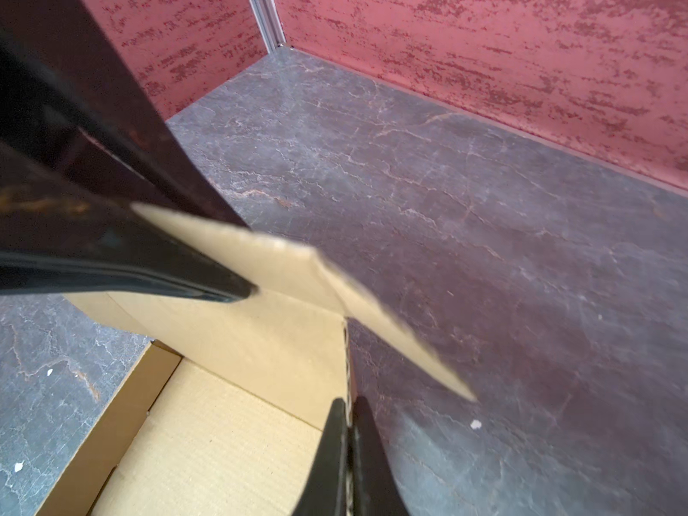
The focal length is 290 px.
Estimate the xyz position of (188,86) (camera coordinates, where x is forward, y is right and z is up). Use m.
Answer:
(0.598, -0.325, 0.337)

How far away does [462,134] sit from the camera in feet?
1.203

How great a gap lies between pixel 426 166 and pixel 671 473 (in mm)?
304

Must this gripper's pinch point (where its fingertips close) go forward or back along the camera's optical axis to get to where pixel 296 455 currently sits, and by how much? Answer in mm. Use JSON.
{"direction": "forward", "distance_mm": 127}

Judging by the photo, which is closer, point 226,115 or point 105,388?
point 105,388

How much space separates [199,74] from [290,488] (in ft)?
2.293

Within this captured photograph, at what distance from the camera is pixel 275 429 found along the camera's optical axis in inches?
9.20

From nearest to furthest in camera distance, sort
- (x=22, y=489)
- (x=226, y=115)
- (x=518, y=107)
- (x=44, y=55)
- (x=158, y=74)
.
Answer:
1. (x=44, y=55)
2. (x=22, y=489)
3. (x=518, y=107)
4. (x=226, y=115)
5. (x=158, y=74)

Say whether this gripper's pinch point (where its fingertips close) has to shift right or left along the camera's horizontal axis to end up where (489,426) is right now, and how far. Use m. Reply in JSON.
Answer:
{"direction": "right", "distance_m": 0.106}

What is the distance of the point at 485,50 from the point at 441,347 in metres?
0.331

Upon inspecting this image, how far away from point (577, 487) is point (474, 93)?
40.4 centimetres

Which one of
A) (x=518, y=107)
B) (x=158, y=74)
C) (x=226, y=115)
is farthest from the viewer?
(x=158, y=74)

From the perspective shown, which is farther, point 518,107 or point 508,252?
point 518,107

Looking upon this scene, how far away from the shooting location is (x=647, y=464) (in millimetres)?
185

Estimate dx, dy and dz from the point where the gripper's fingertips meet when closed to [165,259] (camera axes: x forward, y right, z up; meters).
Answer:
(-0.026, -0.042, 0.048)

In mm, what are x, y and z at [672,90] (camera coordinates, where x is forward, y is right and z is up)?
(249, 288, 137)

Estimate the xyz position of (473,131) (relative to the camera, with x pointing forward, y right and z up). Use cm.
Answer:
(36.5, 16.5, 15.1)

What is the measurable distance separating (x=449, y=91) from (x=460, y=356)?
1.172 ft

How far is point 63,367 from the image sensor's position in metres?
0.314

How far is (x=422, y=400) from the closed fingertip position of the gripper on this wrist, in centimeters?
15.7

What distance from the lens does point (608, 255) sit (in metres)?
0.254

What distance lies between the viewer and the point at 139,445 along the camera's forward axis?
24.5 cm

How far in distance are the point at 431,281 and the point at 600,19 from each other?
26.4 cm

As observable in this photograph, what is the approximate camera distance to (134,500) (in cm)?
22.6

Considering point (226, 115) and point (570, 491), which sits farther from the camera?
point (226, 115)

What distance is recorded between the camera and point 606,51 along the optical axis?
26.3cm

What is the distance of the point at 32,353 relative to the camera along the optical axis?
0.331 m
